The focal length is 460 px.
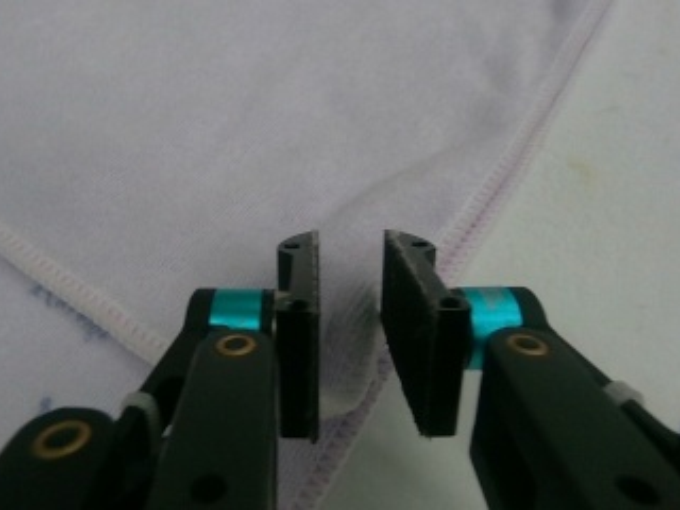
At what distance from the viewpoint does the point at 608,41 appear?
0.603 ft

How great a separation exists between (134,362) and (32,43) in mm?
141

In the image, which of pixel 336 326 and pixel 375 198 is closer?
pixel 336 326

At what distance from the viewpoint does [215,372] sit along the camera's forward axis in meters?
0.06

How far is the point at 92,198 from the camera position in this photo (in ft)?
0.43

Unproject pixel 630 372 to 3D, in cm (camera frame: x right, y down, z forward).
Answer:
(7.0, 2.9, 11.8)

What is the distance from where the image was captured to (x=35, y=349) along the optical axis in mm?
109

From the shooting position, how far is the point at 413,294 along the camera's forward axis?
0.266 ft

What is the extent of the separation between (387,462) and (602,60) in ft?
0.54

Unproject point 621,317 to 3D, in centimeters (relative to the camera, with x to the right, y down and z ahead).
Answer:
(7.3, 1.6, 12.5)

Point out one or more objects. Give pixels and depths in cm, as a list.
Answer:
- towel (173,117): 15.1 cm

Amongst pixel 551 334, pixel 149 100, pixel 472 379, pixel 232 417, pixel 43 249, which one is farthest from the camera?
pixel 149 100

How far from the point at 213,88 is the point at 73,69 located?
5.4 centimetres

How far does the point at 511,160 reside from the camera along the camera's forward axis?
150mm

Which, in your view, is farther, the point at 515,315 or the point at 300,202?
the point at 300,202

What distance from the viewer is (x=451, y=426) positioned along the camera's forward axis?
76 mm

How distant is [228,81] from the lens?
161 mm
